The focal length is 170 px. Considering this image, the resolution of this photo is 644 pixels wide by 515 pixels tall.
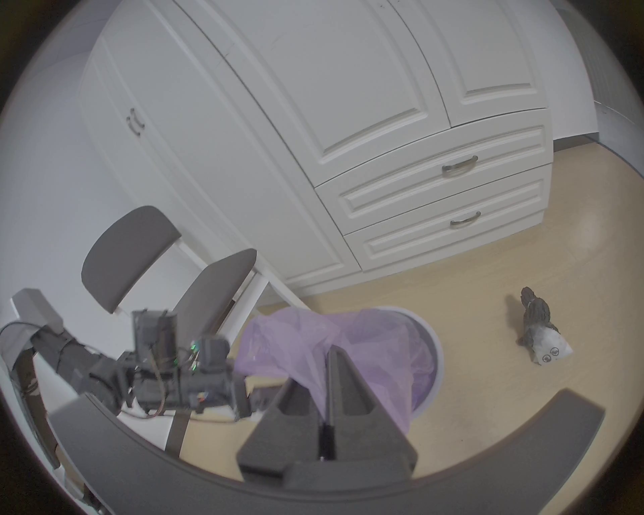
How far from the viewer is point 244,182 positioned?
0.475 m

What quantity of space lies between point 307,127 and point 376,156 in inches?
7.20

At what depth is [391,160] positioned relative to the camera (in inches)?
15.14

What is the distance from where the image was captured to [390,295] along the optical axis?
615 mm

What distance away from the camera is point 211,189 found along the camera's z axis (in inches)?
19.59

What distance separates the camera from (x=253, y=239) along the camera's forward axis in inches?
24.73

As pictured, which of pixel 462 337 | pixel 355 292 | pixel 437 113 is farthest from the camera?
pixel 355 292

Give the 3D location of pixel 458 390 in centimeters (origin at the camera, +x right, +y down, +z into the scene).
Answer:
(34.1, 33.1, 29.4)

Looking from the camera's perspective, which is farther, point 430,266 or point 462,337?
point 430,266

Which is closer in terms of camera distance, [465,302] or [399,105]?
[399,105]

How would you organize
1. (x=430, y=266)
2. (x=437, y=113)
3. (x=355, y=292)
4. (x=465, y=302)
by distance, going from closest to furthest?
1. (x=437, y=113)
2. (x=465, y=302)
3. (x=430, y=266)
4. (x=355, y=292)

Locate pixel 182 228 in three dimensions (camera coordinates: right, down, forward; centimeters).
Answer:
(-60.9, -13.1, 62.9)

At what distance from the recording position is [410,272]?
632 mm

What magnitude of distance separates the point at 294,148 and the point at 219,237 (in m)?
0.471

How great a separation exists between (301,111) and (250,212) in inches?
13.56

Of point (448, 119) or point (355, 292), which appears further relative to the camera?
point (355, 292)

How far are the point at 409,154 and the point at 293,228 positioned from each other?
1.332 feet

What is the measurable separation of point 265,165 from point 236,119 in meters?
0.150

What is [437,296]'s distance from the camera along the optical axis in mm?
508

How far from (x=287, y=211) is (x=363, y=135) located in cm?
30.5

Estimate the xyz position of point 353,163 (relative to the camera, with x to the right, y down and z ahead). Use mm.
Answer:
(81, -242, 406)

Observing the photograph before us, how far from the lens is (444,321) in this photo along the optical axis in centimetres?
44.1

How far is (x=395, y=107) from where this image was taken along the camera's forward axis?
0.298m
